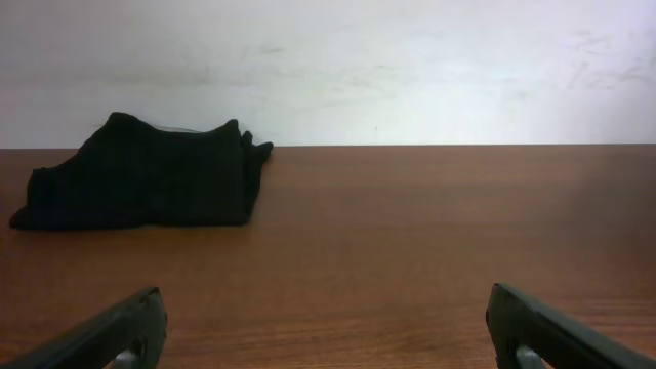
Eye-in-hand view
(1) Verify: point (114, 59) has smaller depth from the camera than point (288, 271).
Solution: no
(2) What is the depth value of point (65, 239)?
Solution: Somewhere near 37.9 cm.
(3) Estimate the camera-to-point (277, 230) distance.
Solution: The depth is 40.7 cm.
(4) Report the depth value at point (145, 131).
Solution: It's about 55.2 cm away.
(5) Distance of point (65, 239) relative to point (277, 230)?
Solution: It's about 24.2 cm.
